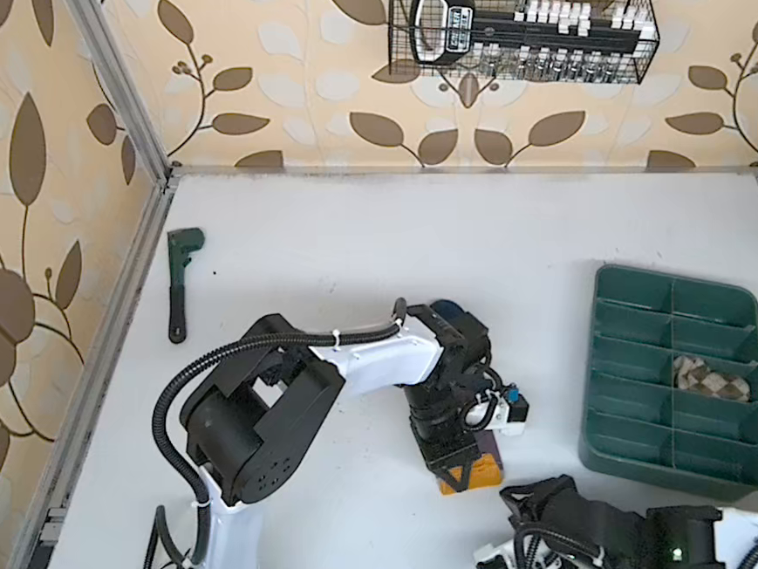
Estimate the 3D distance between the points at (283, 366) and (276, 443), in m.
0.077
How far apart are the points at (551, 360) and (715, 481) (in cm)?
27.3
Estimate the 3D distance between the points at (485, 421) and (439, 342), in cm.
16.8
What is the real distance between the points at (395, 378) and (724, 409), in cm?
52.7
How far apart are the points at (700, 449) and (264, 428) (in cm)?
65.8
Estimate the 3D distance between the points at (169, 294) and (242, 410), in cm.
58.5
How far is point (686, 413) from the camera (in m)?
0.910
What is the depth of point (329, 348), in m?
0.552
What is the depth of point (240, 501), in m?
0.496
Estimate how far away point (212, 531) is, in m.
0.568
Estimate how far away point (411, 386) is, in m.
0.673
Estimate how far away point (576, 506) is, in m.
0.609
